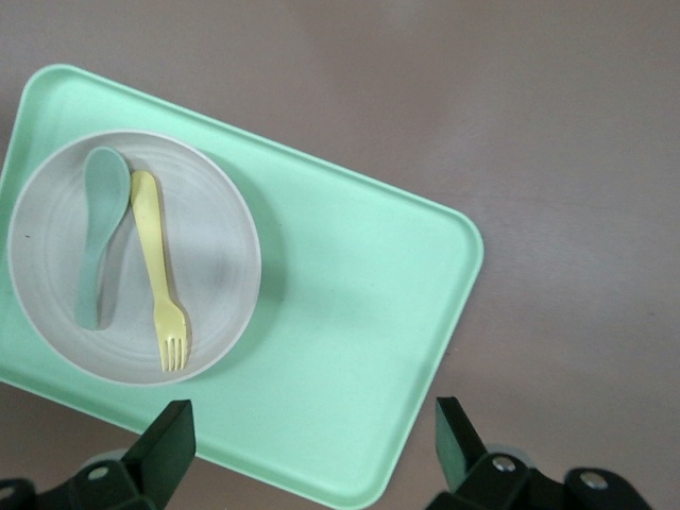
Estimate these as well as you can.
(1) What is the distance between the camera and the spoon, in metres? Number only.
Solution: 0.310
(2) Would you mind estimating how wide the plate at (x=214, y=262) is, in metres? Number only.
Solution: 0.194
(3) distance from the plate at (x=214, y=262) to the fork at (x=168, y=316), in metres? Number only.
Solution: 0.057
